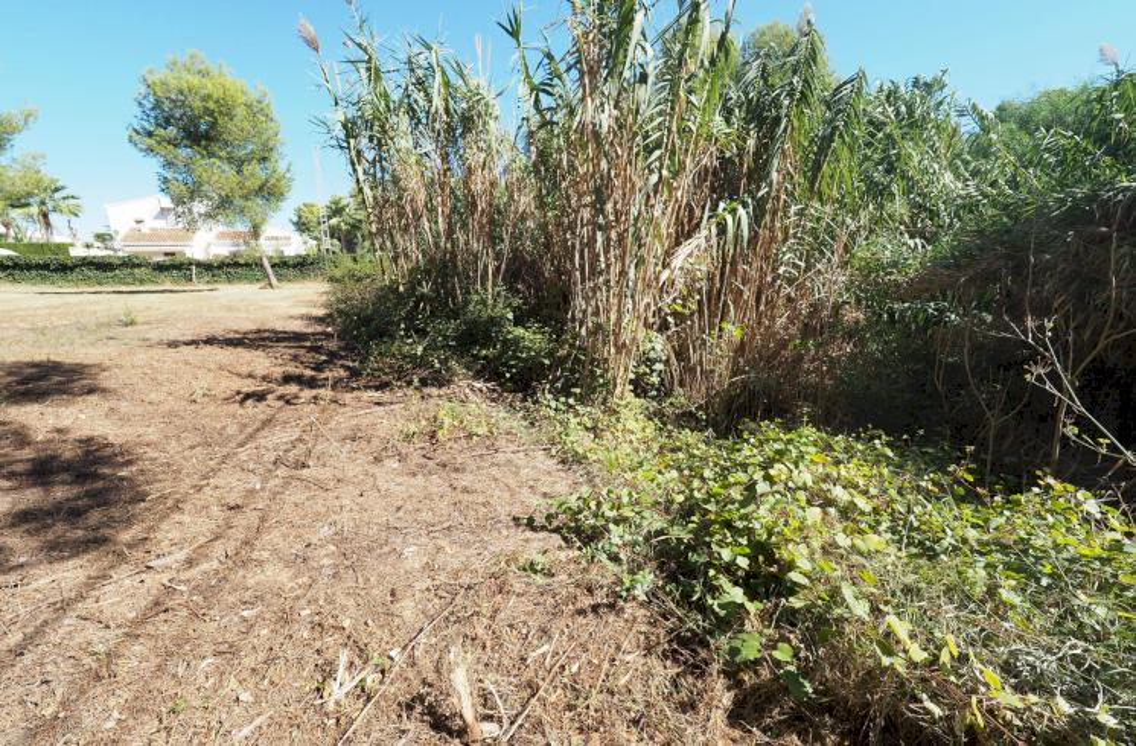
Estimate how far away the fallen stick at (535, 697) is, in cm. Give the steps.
Opposite edges: (576, 643), (500, 743)
True size ≈ 37.6 cm
Apparent size = sqrt((576 - 500)^2 + (743 - 643)^2) = 126 px
Focal length ≈ 540 px
Depth = focal length * true size / apparent size = 540 * 37.6 / 126 = 161.1 cm
